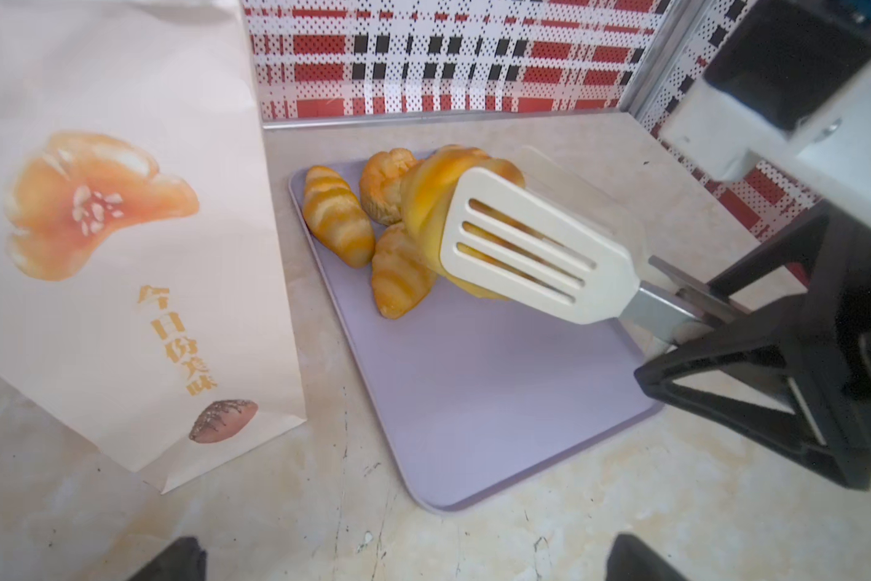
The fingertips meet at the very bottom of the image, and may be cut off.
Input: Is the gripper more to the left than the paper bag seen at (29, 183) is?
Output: No.
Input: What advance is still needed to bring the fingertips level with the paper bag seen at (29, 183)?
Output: About 5.6 cm.
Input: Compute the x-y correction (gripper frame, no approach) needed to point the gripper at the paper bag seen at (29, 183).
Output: 10.1 cm to the left, then 6.9 cm up.
